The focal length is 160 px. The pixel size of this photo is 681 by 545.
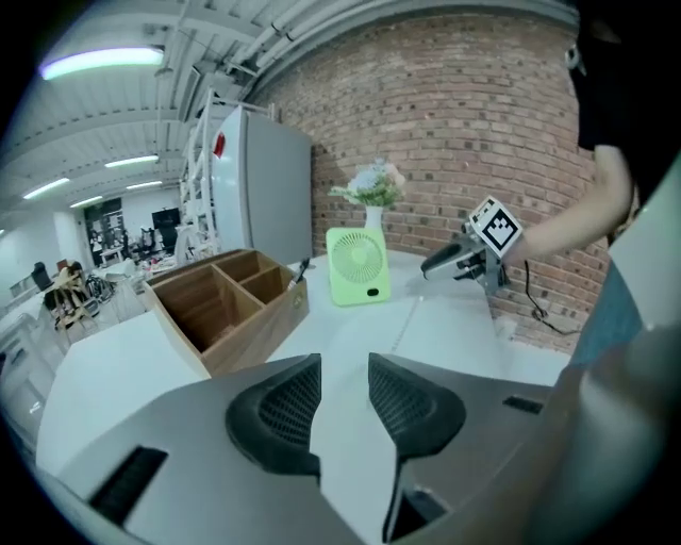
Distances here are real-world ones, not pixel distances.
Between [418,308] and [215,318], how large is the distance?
14.96 inches

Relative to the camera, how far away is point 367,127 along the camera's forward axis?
2.522ft

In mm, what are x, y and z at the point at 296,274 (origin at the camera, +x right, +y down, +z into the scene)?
(-78, -2, 261)

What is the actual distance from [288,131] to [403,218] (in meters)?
0.901

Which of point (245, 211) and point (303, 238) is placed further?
point (303, 238)

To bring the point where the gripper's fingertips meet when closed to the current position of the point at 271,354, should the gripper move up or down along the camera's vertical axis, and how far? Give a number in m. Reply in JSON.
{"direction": "down", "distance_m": 0.059}

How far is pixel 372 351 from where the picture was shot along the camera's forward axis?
0.219 meters

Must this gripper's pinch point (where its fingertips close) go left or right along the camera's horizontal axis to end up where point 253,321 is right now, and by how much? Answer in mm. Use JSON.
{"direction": "left", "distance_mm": 109}

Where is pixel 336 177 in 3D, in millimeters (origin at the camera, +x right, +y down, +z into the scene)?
(-44, -673, 1006)

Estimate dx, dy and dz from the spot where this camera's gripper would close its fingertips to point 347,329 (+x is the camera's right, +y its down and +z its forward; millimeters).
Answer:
(-1, 38, 153)

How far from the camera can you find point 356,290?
32.8cm

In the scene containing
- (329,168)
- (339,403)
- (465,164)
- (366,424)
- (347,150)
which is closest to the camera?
(366,424)

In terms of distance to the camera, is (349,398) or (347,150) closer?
(349,398)

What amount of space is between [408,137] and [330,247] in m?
0.858

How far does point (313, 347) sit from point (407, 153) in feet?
3.258

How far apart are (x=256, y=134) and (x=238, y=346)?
40.77 inches

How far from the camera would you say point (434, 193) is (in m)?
0.718

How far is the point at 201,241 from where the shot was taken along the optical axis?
139.9 centimetres

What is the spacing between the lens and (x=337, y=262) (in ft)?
1.082

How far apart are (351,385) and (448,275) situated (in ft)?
0.855

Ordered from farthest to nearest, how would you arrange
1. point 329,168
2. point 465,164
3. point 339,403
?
point 329,168 → point 465,164 → point 339,403

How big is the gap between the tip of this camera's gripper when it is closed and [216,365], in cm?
13.1

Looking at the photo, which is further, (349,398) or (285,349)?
(285,349)

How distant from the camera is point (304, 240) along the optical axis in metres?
1.169

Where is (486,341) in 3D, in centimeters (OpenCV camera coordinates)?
(25.2, 11.6, 21.5)

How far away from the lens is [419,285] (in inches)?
16.90

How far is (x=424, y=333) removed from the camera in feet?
0.823
